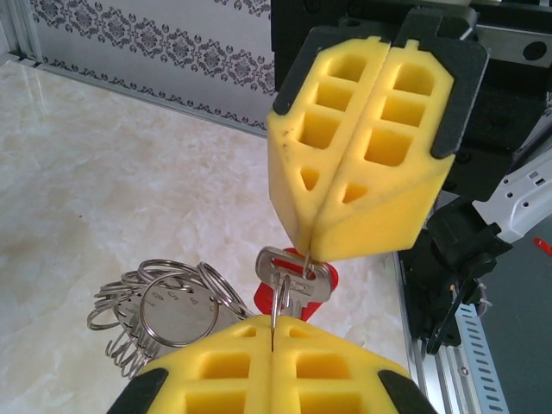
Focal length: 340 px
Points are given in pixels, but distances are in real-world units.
How distant is point x=417, y=293 from point x=494, y=73? -> 42.2 centimeters
Please tell me the depth of point x=327, y=161 as seen from the camera. -> 8.8 centimeters
How far is it from point x=327, y=161 over to point x=455, y=34? -> 5.7 centimeters
Distance of point x=134, y=266 from the lens? -> 40.5 centimeters
Distance from camera: which is greater, point x=108, y=321 or point x=417, y=293? -> point x=417, y=293
